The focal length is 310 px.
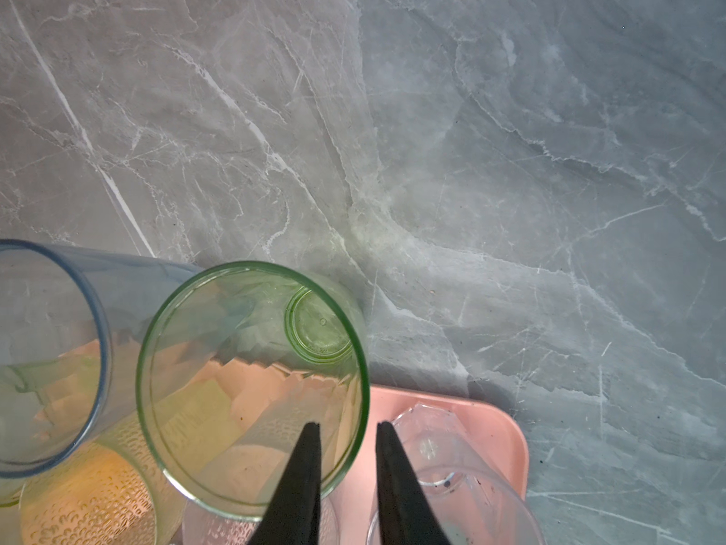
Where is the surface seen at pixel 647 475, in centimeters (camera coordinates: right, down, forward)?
(20.5, 13.7, 23.0)

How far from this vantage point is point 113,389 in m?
0.109

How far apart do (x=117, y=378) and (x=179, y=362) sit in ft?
0.068

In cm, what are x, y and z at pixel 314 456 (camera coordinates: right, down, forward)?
(-1.3, 4.5, 8.0)

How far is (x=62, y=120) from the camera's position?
256 mm

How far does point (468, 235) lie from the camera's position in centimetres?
23.6

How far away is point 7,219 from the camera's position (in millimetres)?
261

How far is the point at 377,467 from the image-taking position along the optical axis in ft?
0.295

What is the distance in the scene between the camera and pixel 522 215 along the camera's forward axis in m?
0.233

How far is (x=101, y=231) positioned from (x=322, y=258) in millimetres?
193

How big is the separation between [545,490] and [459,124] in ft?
0.868

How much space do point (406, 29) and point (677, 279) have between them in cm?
26.5

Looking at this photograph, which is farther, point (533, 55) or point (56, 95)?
point (56, 95)

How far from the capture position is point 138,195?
252 millimetres

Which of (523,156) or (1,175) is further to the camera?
(1,175)

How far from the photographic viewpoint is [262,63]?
9.61 inches

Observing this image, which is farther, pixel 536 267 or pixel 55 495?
pixel 536 267
